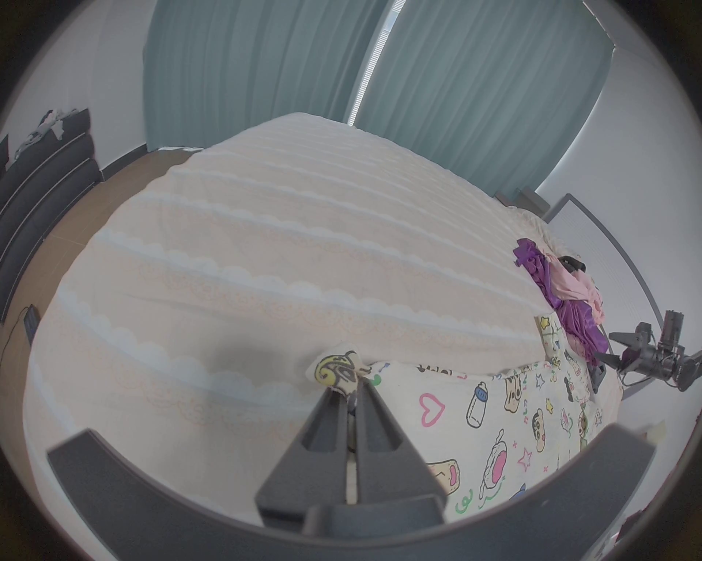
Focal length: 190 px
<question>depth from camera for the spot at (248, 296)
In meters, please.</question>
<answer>Roughly 0.130 meters.</answer>
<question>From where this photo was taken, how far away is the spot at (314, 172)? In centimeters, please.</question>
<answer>Roughly 29.7 centimeters.</answer>
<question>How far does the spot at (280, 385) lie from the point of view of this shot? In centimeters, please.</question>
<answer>Roughly 10.0 centimeters.</answer>
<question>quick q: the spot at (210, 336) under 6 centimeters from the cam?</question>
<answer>No.</answer>
